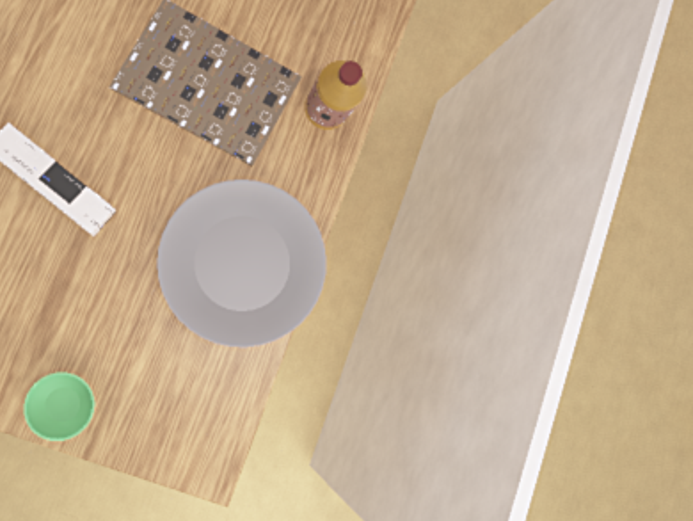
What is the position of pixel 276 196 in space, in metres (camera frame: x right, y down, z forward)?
(-0.102, -0.093, 1.068)

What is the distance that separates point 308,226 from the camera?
3.526 ft

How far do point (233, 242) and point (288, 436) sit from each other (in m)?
1.036

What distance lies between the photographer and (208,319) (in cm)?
103.7

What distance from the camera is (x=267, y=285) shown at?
1.068 metres

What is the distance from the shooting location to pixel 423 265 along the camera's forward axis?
166.5 centimetres

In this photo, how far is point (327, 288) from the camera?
2.035 meters

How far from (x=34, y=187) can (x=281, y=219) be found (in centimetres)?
33.7

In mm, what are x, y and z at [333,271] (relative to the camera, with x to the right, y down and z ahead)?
(-38, 28, 2043)

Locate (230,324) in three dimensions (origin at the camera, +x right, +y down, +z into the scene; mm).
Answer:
(-164, 89, 1044)

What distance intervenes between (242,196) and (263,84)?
0.568ft

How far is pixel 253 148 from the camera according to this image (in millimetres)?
1074

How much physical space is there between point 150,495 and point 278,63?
1.248 metres

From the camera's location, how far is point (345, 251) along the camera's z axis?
2.056 meters

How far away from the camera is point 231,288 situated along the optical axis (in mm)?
1056

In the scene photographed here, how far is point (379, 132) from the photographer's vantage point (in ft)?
6.920
